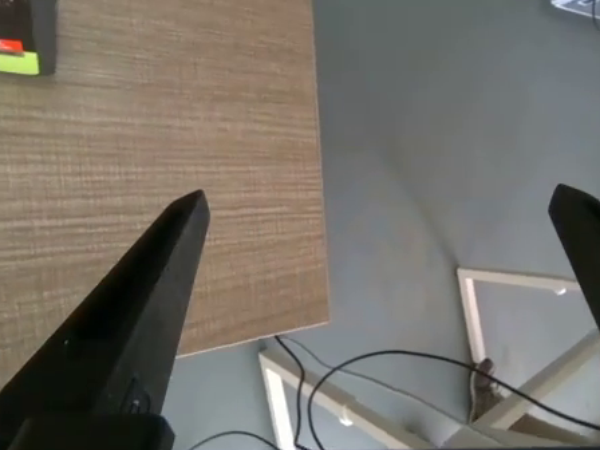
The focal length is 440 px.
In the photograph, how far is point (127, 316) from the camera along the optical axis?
0.081m

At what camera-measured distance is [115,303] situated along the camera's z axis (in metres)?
0.085

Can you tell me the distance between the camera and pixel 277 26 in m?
0.267

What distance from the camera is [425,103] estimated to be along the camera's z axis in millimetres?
1493

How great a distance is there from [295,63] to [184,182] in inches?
4.05

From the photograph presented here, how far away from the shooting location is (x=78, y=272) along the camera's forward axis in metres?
0.219

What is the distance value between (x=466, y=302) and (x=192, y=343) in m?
1.552

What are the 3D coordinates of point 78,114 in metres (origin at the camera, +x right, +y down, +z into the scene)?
(-0.104, -0.053, 0.217)

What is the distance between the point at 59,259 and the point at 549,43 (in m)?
2.280

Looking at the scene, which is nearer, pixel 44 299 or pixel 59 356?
pixel 59 356

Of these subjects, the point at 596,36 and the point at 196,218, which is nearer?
the point at 196,218

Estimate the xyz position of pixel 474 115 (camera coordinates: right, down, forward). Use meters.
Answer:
(0.679, -0.425, 1.634)

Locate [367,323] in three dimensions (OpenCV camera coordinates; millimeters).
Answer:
(218, 314, 1377)

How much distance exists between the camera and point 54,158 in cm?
21.3

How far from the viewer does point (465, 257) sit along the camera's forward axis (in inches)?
63.38

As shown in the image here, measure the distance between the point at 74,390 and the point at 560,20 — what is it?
8.151 ft

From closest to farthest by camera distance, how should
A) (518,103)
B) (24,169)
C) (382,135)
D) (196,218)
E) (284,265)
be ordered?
(196,218), (24,169), (284,265), (382,135), (518,103)

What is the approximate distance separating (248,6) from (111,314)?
226 mm

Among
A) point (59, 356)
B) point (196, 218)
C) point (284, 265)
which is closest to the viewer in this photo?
point (59, 356)

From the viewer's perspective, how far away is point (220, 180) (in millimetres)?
253

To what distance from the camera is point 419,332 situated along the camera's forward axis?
1496 mm

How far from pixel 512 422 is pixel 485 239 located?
1.072 m

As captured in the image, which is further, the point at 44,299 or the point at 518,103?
the point at 518,103
